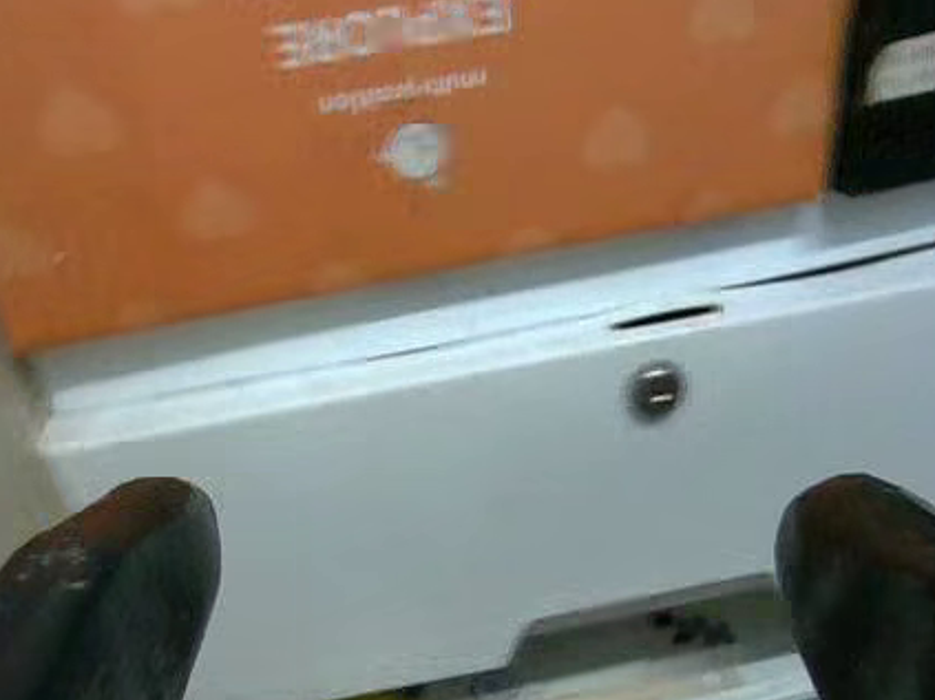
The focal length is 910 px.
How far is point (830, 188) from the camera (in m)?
0.303
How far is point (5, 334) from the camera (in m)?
0.276
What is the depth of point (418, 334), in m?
0.312
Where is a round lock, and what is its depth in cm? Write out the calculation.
Pixel: (655, 396)
Opposite edges: (628, 391), (684, 391)
Apparent size = 684 - 628 = 56 px
Actual size: about 2.0 cm
Depth = focal length * actual size / apparent size = 910 * 2.0 / 56 = 32.5 cm
